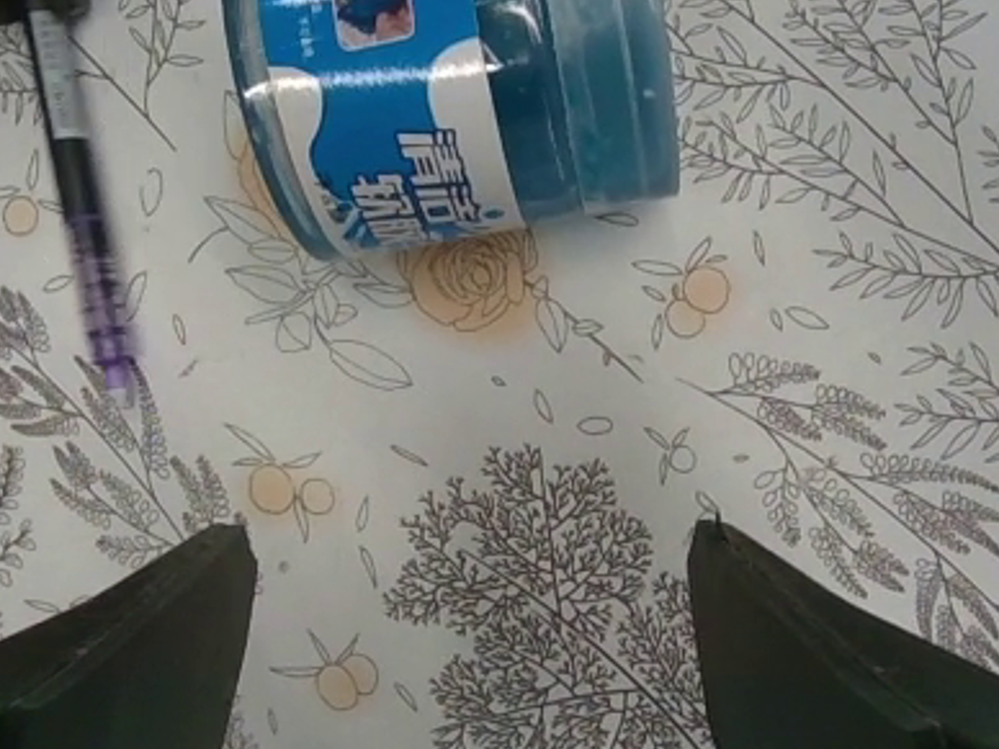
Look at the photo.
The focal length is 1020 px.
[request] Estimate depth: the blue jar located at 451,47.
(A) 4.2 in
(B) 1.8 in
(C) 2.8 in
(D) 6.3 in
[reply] (D) 6.3 in
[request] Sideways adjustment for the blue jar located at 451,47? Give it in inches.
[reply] left by 0.1 in
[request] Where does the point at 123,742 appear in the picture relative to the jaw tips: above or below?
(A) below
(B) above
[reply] (A) below
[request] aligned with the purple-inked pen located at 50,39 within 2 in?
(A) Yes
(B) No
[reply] (B) No
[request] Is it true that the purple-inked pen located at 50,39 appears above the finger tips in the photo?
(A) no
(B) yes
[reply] (B) yes
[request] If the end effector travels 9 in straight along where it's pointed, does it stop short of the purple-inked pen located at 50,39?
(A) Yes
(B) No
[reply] (B) No
